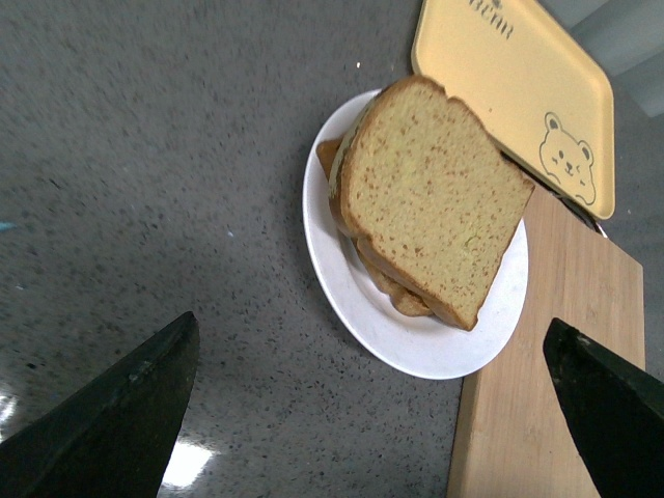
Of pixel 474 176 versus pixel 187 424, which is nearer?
pixel 187 424

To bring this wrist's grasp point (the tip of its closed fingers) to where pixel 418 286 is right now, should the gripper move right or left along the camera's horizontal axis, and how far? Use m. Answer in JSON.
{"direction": "right", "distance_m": 0.040}

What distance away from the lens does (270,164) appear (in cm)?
26.1

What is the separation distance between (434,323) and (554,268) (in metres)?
0.164

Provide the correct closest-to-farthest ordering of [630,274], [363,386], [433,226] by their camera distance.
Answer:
1. [433,226]
2. [363,386]
3. [630,274]

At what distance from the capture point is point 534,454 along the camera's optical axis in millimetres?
311

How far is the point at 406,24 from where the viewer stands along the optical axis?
1.212ft

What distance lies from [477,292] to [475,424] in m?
0.095

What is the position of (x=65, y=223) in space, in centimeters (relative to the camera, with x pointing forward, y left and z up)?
(19.5, 12.6, 1.5)

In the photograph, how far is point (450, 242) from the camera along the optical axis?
24.9 centimetres

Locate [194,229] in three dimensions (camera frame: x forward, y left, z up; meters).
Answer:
(0.227, 0.075, 0.014)

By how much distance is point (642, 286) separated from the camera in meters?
0.462

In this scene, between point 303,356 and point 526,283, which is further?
point 526,283

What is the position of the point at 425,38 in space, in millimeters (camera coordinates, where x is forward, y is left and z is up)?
(373, -86, 196)

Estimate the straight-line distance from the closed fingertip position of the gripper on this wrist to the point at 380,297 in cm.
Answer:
17.7

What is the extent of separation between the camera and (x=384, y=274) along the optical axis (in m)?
0.262

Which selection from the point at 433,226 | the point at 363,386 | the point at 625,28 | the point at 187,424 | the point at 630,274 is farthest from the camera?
the point at 625,28

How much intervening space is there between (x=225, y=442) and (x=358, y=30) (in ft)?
1.029

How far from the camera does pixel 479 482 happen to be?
0.277m

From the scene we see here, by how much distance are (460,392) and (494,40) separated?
365 millimetres

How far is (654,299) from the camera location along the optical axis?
0.500 m

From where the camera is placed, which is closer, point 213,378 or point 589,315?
point 213,378

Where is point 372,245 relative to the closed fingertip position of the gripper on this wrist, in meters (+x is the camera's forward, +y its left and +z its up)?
(0.116, -0.011, 0.024)

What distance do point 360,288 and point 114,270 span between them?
0.137 m

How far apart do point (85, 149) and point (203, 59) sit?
94mm

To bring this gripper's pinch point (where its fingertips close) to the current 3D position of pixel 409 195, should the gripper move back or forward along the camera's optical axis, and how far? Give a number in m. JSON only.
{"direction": "forward", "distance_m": 0.125}

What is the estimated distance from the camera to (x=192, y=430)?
203 mm
